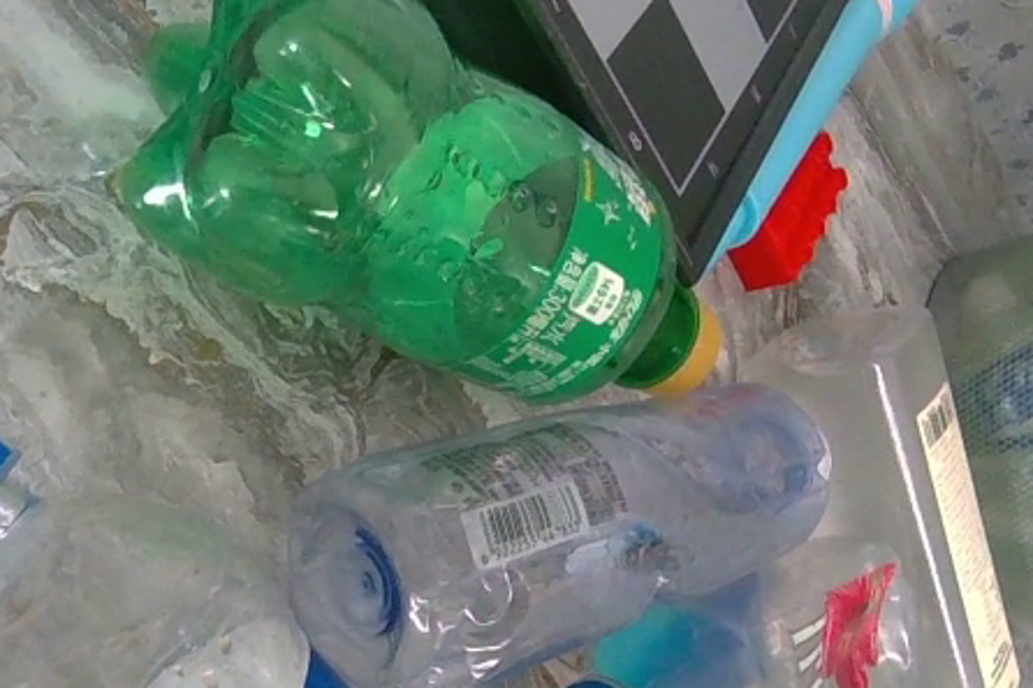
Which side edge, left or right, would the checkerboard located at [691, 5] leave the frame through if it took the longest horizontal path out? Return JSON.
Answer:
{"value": "left"}
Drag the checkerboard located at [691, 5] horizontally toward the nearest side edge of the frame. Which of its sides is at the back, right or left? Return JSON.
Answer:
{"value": "left"}
